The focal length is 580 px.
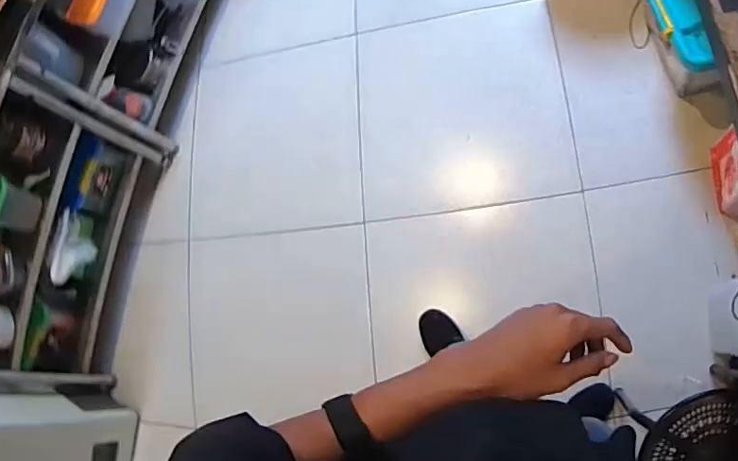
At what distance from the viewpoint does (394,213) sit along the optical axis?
1699mm

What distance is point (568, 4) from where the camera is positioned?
1.582m

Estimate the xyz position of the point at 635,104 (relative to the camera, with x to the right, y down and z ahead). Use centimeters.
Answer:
(74.8, -33.8, 148.5)

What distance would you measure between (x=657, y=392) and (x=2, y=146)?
194.9 centimetres

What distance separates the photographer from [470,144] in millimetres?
1623

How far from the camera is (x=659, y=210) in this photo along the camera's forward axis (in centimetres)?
143.4

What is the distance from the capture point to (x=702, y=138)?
4.554ft

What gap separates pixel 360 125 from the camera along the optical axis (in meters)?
1.777

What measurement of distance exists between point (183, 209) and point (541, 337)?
1.735 meters

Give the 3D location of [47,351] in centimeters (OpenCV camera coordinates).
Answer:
(-112.8, 47.2, 179.5)

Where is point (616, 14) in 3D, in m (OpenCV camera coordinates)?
(0.733, -0.630, 1.526)

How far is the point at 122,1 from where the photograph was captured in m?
1.571

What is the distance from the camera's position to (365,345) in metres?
1.658

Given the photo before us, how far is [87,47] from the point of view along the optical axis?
154.4 cm

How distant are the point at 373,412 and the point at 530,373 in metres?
0.123
